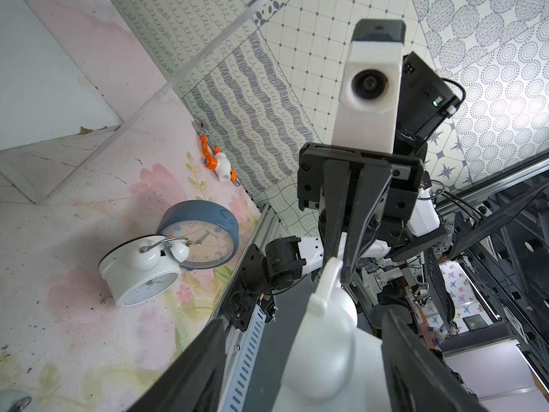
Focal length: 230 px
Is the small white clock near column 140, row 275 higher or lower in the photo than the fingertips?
higher

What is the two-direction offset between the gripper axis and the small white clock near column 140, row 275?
left 7.4 inches and down 4.1 inches

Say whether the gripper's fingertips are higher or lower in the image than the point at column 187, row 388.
higher

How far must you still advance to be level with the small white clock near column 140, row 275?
5.5 inches

